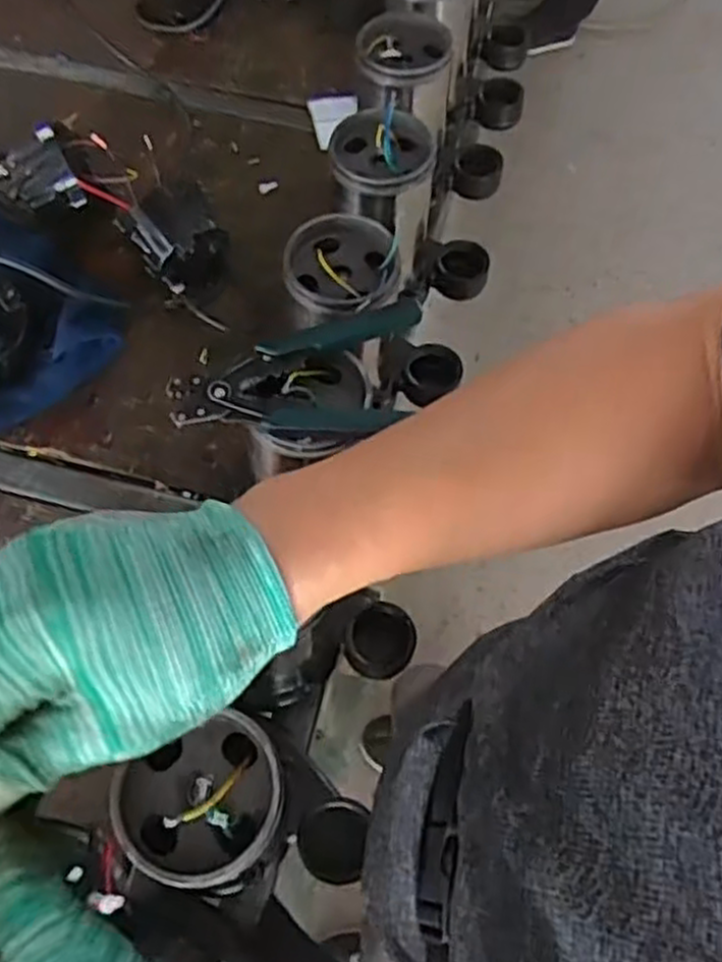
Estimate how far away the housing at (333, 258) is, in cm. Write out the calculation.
Endpoints: (282, 264), (398, 264)
Physical span ≈ 8.9 cm
Apparent span = 398 - 282 = 116 px
Focal length ≈ 780 px
Depth = focal length · physical span / apparent span = 780 · 8.9 / 116 = 59.8 cm
